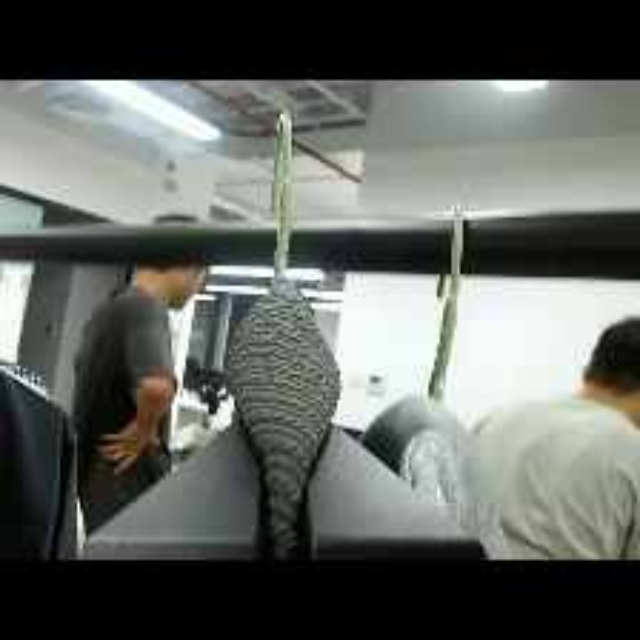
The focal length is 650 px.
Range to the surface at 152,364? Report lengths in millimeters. 1286 millimeters
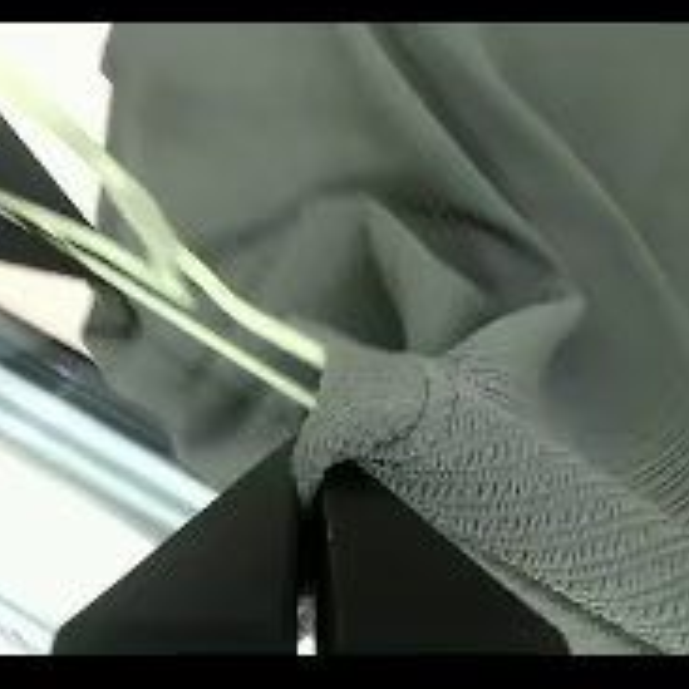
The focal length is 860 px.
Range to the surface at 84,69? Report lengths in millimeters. 445 millimeters
